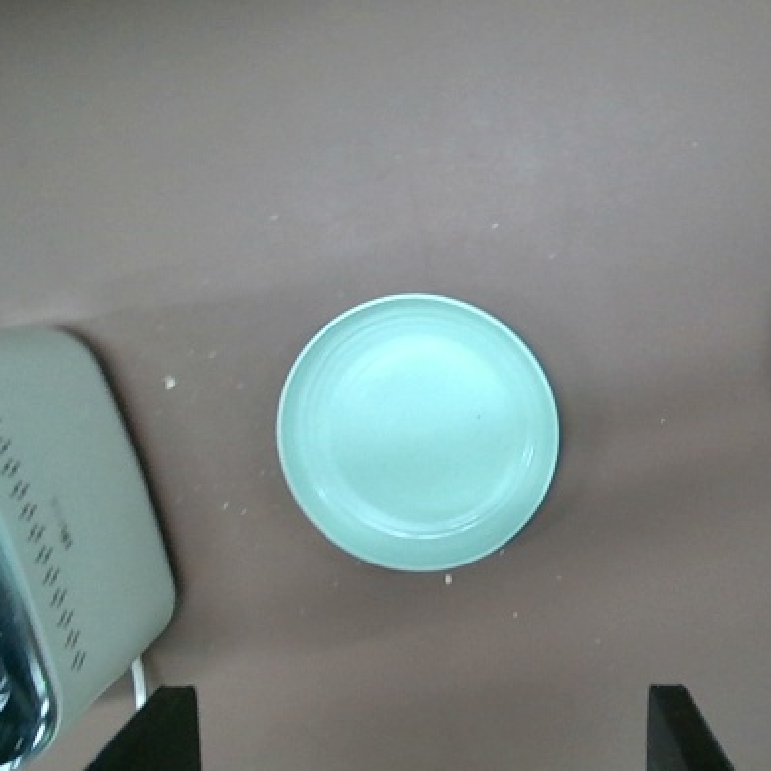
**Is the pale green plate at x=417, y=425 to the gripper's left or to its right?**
left

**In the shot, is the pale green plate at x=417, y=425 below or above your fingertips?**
above

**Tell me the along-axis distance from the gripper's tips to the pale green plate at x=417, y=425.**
39.0 centimeters

